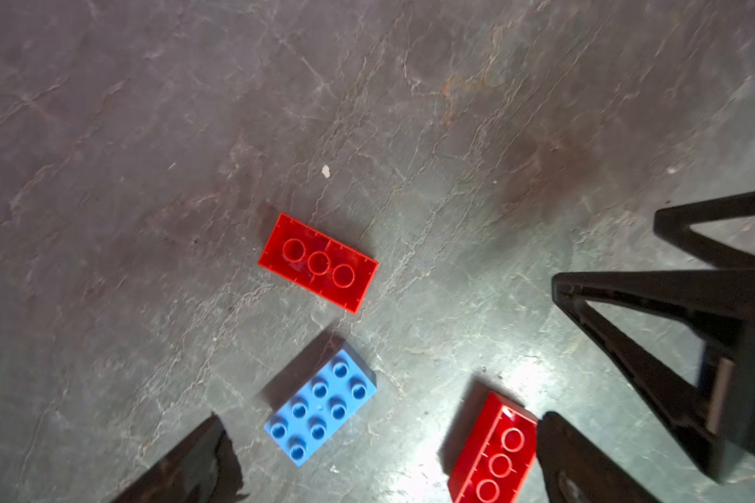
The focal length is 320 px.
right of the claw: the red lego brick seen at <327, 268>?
No
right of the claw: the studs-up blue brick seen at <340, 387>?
No
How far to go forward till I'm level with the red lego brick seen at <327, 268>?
9.9 cm
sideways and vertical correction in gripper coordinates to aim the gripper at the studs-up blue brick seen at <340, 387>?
2.5 cm left and 6.4 cm down
